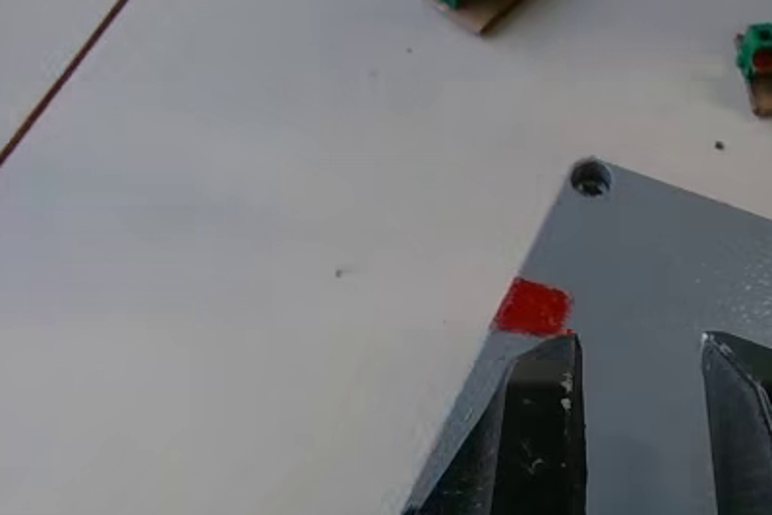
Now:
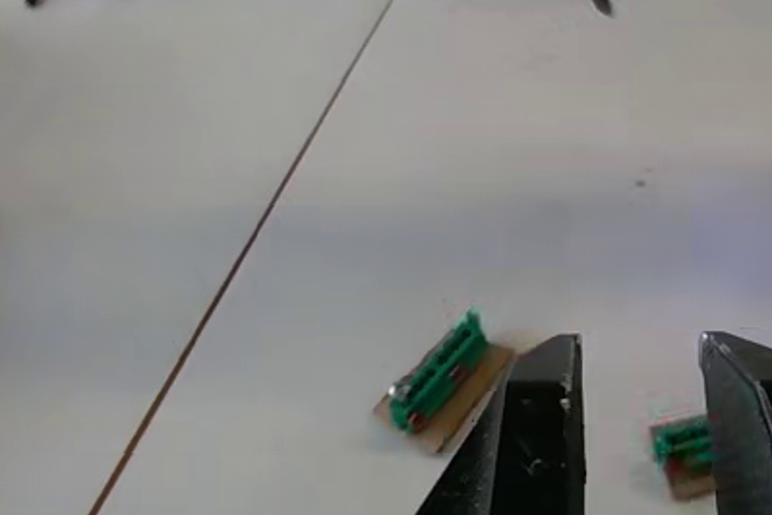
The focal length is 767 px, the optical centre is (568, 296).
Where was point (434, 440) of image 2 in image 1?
[480, 14]
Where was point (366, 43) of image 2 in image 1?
out of view
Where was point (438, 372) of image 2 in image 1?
out of view
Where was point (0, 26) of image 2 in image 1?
out of view
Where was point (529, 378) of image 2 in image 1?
on the gripper
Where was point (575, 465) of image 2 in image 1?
on the gripper
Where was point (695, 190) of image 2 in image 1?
out of view
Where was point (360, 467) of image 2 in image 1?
[391, 37]
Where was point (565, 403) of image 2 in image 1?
on the gripper
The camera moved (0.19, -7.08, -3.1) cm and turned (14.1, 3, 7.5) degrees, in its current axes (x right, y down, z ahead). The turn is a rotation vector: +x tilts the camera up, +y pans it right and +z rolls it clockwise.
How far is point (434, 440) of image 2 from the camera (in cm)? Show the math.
Same point in image 1: (480, 14)
Lens distortion: small
Corrected for the turn = (480, 14) rotated by (-14.1, -3, -7.5) degrees = (422, 228)
Parallax in y = 228 - 440 = -212 px
Pixels from centre = 228 - 296 = -68 px
Depth = (focal length · move down - pixels from centre · move ahead) / parallax = (767 · (-7.08) - (-68) · (-3.1)) / (-212) = (-5430.36 - 210.8) / (-212) = -5641.16 / (-212) = 26.6 cm
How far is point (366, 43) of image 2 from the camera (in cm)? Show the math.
Same point in image 1: out of view, so can't triangulate
Estimated depth ≈ 43.4 cm
